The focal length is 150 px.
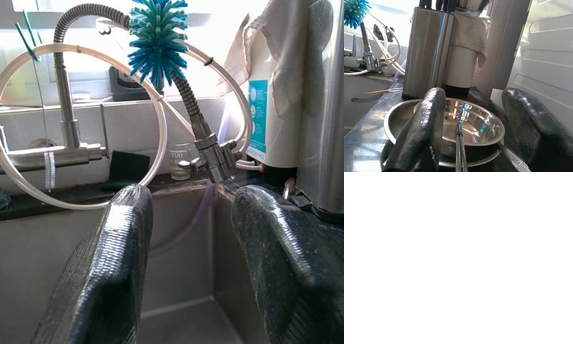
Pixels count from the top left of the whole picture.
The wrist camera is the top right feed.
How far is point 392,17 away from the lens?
57.5 centimetres

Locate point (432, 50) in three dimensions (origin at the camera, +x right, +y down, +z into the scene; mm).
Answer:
(-64, -84, 354)

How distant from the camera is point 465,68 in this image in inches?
19.57

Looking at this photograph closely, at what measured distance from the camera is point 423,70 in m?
0.366

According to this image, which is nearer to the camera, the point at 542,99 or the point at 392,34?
the point at 542,99

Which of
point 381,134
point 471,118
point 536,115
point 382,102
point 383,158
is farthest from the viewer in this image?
point 382,102

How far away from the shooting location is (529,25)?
18.48 inches

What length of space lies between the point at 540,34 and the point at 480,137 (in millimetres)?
367

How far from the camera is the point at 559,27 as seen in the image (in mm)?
363

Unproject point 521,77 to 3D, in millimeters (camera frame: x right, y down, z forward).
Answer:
(209, -20, 459)

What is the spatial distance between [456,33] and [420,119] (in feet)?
1.402

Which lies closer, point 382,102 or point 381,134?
point 381,134

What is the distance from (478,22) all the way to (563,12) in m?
0.232

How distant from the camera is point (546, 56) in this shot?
0.385 m

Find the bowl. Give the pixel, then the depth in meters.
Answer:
(480, 121), 0.263 meters

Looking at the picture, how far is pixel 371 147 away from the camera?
0.650ft

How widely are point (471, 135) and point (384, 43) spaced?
524 mm

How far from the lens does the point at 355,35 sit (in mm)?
522
